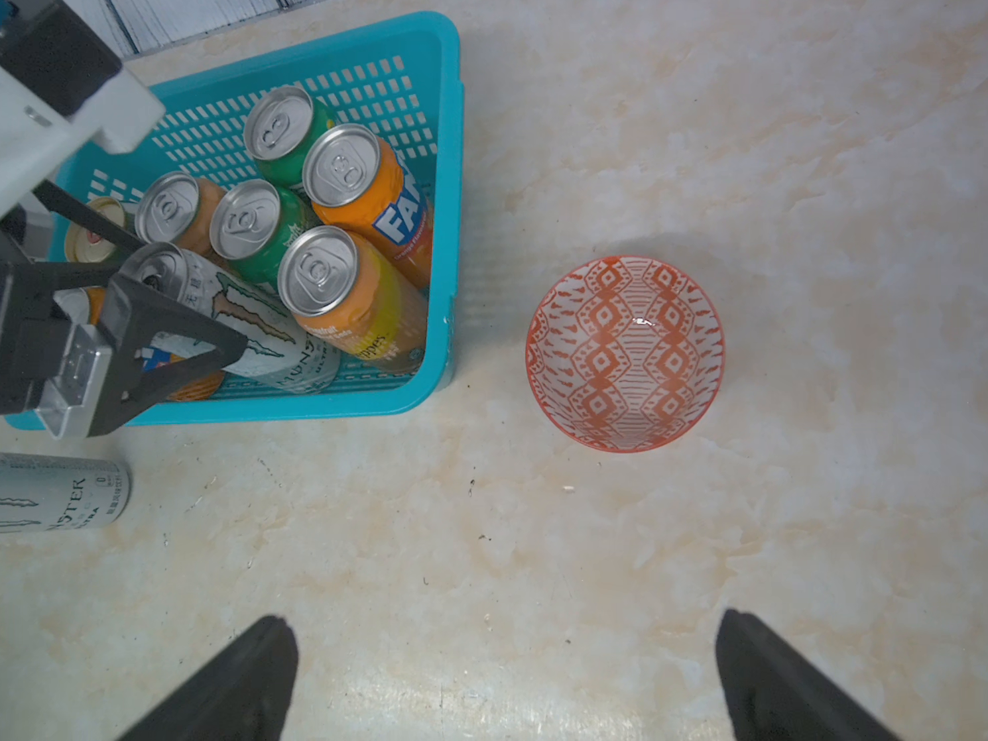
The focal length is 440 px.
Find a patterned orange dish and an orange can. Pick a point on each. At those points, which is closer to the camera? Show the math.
Patterned orange dish: at (624, 341), depth ≈ 30.8 cm
Orange can: at (351, 297), depth ≈ 25.5 cm
Compare the depths: 25.5 < 30.8
Closer to the camera: orange can
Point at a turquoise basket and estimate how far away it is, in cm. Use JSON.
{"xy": [381, 71], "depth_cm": 33.3}
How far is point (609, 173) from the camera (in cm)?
35.3
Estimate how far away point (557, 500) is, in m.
0.309
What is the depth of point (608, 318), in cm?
30.9
